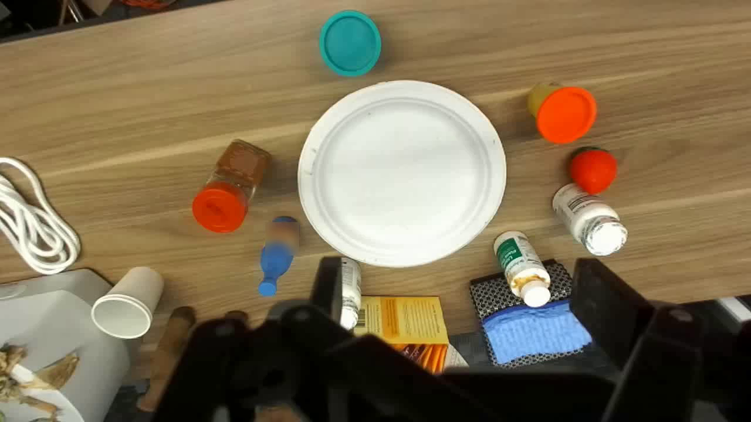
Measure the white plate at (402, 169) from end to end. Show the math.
True size ≈ 21.6 cm
Edges: (299, 189), (504, 158)
Size in pixels = √((504 − 299)² + (189 − 158)²) = 207 px
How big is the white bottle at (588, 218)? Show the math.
True size ≈ 9.0 cm
Edges: (559, 189), (619, 249)
Size in pixels = √((619 − 559)² + (249 − 189)²) = 85 px
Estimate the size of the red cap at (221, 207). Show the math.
True size ≈ 4.2 cm
Edges: (196, 196), (244, 217)
Size in pixels = √((244 − 196)² + (217 − 196)²) = 52 px
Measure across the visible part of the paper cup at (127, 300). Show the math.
True size ≈ 5.7 cm
Edges: (115, 286), (150, 324)
Size in pixels = √((150 − 115)² + (324 − 286)²) = 52 px
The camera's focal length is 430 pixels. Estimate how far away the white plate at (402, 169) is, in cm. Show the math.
Depth = focal length × true size ÷ size in pixels = 430 × 21.6 ÷ 207 = 44.9 cm
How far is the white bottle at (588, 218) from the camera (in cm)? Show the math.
Depth = focal length × true size ÷ size in pixels = 430 × 9.0 ÷ 85 = 45.5 cm
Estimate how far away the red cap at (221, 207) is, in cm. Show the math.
Depth = focal length × true size ÷ size in pixels = 430 × 4.2 ÷ 52 = 34.7 cm
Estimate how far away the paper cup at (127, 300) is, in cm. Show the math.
Depth = focal length × true size ÷ size in pixels = 430 × 5.7 ÷ 52 = 47.1 cm
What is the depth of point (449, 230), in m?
0.50
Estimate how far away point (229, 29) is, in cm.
39.3
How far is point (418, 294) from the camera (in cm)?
55.9
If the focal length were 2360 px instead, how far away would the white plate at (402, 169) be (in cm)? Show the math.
Depth = focal length × true size ÷ size in pixels = 2360 × 21.6 ÷ 207 = 246.3 cm
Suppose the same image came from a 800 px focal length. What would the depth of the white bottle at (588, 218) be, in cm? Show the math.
Depth = focal length × true size ÷ size in pixels = 800 × 9.0 ÷ 85 = 84.7 cm
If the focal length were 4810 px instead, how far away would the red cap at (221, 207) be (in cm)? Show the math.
Depth = focal length × true size ÷ size in pixels = 4810 × 4.2 ÷ 52 = 388.5 cm
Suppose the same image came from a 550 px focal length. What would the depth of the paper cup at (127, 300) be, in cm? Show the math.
Depth = focal length × true size ÷ size in pixels = 550 × 5.7 ÷ 52 = 60.3 cm
